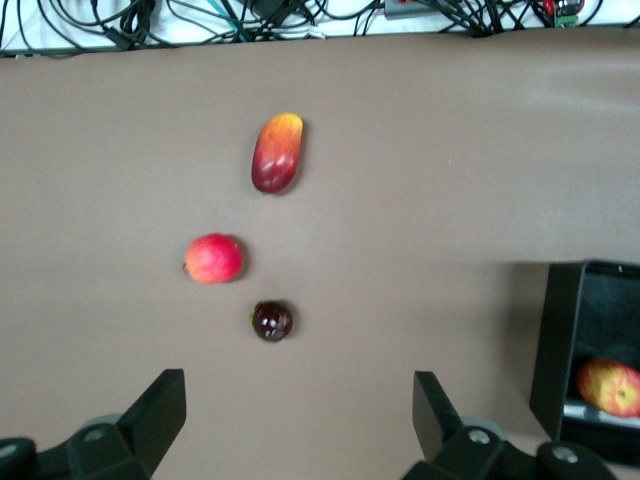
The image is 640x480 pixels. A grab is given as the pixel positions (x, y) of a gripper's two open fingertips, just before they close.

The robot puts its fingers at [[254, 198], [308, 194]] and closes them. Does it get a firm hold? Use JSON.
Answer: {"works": false, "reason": "slips"}

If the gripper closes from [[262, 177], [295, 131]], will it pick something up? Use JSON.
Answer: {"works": false, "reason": "too_narrow"}

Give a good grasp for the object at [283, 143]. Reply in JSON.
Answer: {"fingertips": [[251, 150], [306, 159]]}

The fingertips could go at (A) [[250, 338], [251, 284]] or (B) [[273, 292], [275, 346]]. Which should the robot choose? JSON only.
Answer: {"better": "B", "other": "slips"}

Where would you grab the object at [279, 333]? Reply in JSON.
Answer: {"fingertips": [[256, 297], [291, 339]]}

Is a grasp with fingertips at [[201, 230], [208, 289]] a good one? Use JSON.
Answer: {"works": true}

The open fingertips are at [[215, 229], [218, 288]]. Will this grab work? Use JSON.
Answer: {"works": true}

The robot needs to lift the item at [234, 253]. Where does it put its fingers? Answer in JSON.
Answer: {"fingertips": [[211, 228], [218, 289]]}

